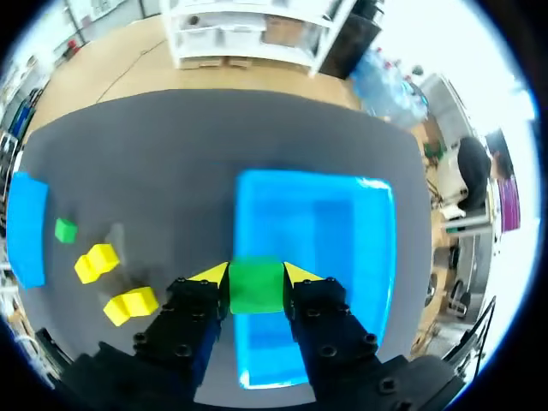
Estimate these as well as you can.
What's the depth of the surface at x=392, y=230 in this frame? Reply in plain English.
The camera is 6.3 inches from the surface at x=392, y=230.
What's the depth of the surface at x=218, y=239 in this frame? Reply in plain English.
The camera is 8.0 inches from the surface at x=218, y=239.
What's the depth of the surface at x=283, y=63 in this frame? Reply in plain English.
The camera is 45.9 inches from the surface at x=283, y=63.
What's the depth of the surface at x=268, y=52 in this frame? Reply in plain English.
The camera is 38.6 inches from the surface at x=268, y=52.
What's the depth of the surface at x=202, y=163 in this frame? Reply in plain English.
The camera is 8.6 inches from the surface at x=202, y=163.
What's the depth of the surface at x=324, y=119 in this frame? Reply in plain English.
The camera is 10.1 inches from the surface at x=324, y=119.
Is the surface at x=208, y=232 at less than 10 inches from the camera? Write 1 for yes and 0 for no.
1
